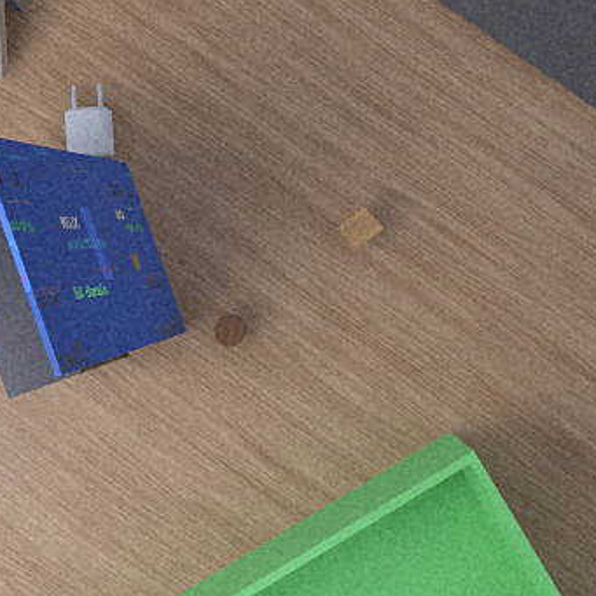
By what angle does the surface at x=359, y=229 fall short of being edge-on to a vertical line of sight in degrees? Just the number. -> 90
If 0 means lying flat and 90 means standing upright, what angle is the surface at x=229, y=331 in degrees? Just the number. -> 0
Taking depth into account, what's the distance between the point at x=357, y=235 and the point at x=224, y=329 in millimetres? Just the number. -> 117
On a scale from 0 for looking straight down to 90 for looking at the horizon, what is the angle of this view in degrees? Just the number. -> 2
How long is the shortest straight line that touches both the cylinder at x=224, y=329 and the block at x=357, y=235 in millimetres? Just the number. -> 95
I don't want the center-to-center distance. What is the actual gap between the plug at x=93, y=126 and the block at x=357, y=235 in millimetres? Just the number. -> 172
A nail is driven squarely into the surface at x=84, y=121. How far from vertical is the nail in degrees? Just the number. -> 1
